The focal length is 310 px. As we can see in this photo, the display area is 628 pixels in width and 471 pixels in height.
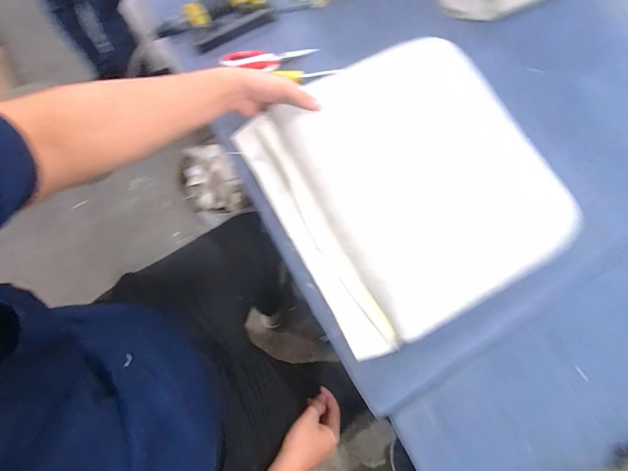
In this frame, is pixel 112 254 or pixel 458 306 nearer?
pixel 458 306

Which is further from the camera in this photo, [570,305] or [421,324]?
[570,305]

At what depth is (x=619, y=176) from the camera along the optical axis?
60.1cm

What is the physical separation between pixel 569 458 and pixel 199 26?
1003 millimetres

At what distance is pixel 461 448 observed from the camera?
0.452m

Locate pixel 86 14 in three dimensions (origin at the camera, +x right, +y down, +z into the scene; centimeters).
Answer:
(-88.6, -86.3, 119.4)

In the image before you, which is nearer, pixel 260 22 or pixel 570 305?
pixel 570 305

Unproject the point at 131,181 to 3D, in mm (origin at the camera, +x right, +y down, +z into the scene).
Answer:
(-834, -247, 1398)

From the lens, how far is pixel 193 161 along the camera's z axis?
3.481 feet

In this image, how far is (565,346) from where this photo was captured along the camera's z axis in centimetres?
51.2

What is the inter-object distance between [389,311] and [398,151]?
0.848 ft

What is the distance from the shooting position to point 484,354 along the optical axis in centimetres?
49.5

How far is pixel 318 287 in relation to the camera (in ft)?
1.640

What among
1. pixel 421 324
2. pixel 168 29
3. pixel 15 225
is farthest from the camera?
pixel 15 225

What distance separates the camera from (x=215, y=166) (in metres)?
1.048

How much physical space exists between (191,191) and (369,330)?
0.787m

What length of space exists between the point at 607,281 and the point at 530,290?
0.613 feet

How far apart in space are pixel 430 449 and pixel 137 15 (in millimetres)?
1249

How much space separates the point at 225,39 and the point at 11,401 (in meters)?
0.688

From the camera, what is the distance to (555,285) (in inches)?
20.78

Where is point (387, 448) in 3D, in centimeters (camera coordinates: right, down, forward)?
(27.3, 79.4, 114.1)

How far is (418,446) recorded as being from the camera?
1.497 ft

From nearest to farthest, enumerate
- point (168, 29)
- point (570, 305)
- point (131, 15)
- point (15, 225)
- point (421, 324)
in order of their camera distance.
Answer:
point (421, 324)
point (570, 305)
point (168, 29)
point (131, 15)
point (15, 225)
